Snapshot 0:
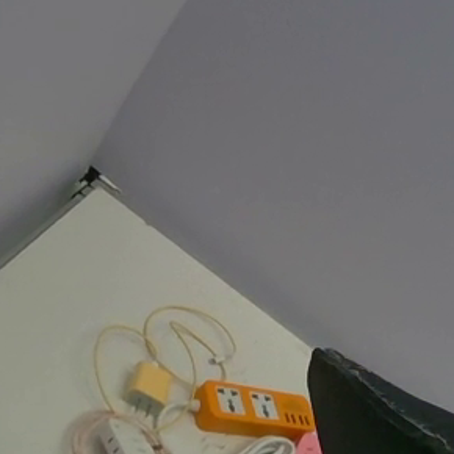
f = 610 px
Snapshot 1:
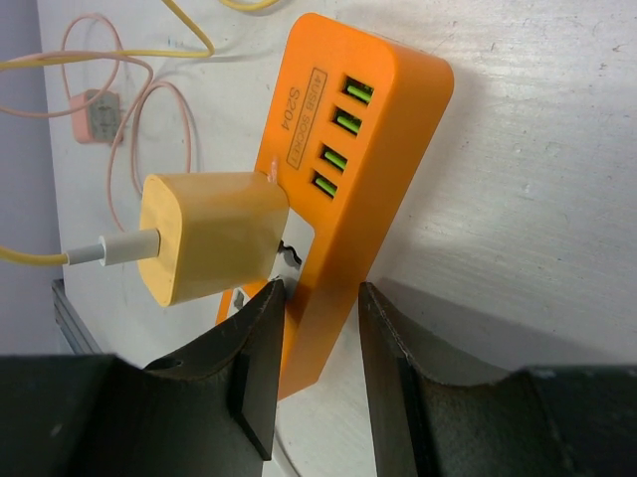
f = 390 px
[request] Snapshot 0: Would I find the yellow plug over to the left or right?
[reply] Left.
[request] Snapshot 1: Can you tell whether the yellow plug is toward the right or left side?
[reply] Left.
